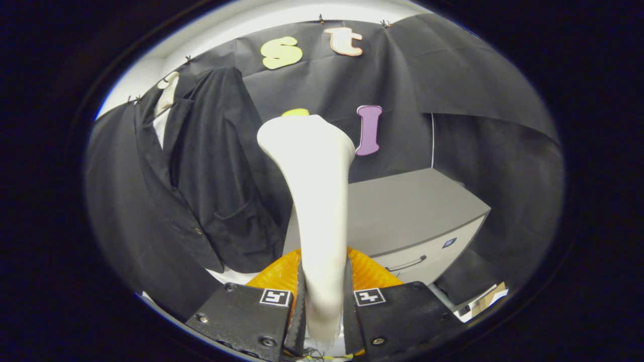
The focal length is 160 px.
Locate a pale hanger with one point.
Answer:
[168,93]

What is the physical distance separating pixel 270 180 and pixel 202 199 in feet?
0.577

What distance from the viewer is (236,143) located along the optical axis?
276 mm

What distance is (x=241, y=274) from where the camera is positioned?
36.3cm

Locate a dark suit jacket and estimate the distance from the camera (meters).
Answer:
(202, 191), 0.269 meters

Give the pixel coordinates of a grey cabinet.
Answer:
(417, 210)

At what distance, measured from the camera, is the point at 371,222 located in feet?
1.158

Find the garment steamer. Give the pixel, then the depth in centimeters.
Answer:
[314, 201], 11.9 centimeters

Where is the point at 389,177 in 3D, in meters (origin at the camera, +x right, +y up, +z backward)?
(0.235, 0.025, -0.577)

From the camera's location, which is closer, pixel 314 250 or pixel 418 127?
pixel 314 250

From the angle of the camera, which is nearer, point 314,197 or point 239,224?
point 314,197

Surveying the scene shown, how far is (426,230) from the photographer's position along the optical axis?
275 millimetres

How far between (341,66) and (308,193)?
0.852 meters

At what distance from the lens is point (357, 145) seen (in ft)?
2.727

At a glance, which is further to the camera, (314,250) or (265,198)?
(265,198)

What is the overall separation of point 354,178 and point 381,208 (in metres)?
0.534

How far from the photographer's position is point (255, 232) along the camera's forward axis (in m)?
0.340

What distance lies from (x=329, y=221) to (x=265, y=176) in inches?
11.45

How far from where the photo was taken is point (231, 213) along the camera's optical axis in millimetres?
303

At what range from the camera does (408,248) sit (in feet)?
0.829

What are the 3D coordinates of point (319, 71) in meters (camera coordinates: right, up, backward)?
(-0.034, 0.637, -0.610)
